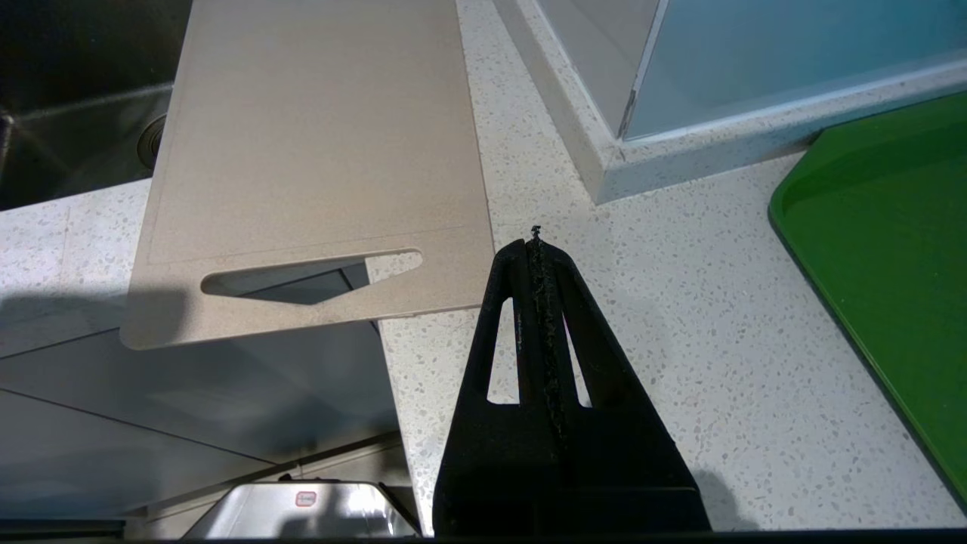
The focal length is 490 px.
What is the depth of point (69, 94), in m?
0.721
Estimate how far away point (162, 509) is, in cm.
113.8
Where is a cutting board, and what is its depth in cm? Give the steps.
Location: (317, 171)
Edges: (154, 176), (475, 136)
Size in the image = sqrt((475 - 154)^2 + (176 - 136)^2) = 323 px
Actual size ≈ 25.4 cm
Distance from the camera = focal length * actual size / size in the image = 490 * 25.4 / 323 = 38.5 cm
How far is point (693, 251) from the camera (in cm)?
33.9
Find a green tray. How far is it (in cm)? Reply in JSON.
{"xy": [867, 206], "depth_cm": 35.2}
